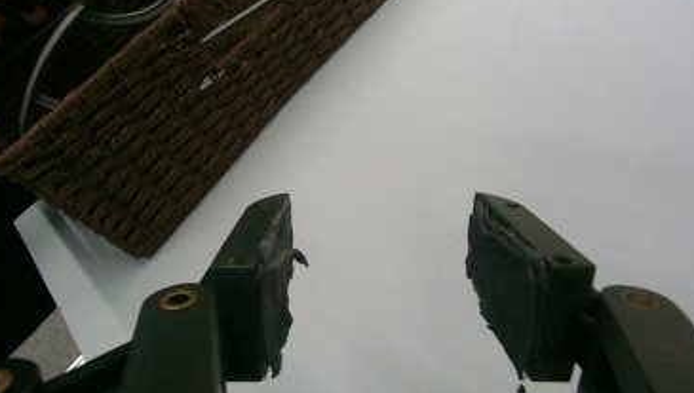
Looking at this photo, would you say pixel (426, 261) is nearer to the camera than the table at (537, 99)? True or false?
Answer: true
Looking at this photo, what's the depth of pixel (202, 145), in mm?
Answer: 328 millimeters
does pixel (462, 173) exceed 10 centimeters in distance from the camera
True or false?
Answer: true
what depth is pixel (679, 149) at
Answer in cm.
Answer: 20.5 centimeters
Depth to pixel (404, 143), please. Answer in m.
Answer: 0.288 meters
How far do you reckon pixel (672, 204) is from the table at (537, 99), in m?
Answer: 0.101 meters
